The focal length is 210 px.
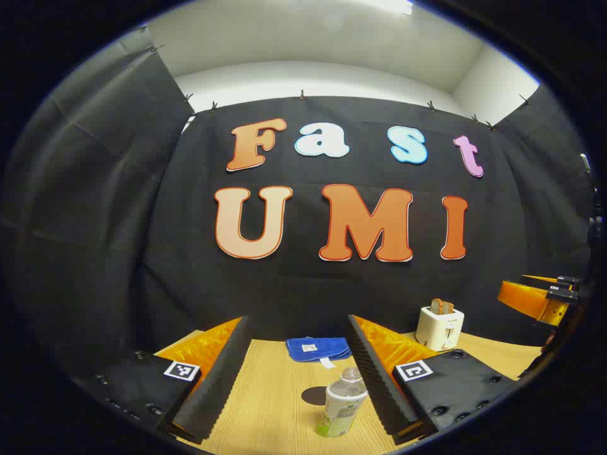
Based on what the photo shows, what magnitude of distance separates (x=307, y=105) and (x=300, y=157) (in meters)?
0.38

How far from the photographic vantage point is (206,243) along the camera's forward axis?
63.4cm

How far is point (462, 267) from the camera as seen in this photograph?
0.60 m

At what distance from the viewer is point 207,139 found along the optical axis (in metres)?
0.79

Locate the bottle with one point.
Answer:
[343,404]

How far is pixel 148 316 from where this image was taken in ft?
1.86

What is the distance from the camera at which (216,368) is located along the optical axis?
6.9 centimetres

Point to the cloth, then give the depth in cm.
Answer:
(318, 348), 54.5 cm

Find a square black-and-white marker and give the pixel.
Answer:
[182,371]

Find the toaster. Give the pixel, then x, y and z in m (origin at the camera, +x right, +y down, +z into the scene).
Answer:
[441, 327], at (0.408, 0.330, 0.422)

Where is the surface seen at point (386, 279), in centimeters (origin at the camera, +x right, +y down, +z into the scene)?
(28.3, 19.7, 62.6)

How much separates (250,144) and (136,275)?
2.452 feet

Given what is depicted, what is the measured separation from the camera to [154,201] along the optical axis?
661mm

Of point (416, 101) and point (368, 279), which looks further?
point (416, 101)

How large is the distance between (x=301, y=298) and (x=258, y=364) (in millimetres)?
278

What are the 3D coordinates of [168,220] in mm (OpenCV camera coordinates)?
(-517, -34, 652)

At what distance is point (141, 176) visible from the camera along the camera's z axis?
58.2cm

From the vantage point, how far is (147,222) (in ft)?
2.02

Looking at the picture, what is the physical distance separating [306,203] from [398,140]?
50.8 cm

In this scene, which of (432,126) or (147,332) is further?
(432,126)

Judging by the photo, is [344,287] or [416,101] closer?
[344,287]
